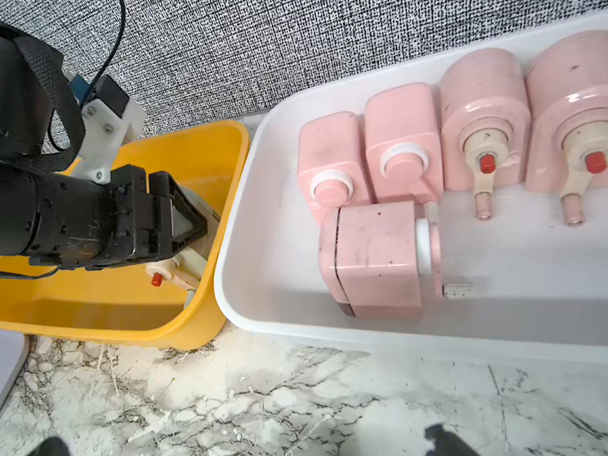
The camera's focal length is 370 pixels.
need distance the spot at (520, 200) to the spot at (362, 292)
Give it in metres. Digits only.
0.157
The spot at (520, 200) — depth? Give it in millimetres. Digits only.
330
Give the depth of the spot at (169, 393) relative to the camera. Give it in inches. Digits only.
13.0
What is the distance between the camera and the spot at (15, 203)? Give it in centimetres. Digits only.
18.8
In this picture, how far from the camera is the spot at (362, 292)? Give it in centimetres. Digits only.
27.0
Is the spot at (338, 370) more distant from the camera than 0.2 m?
yes
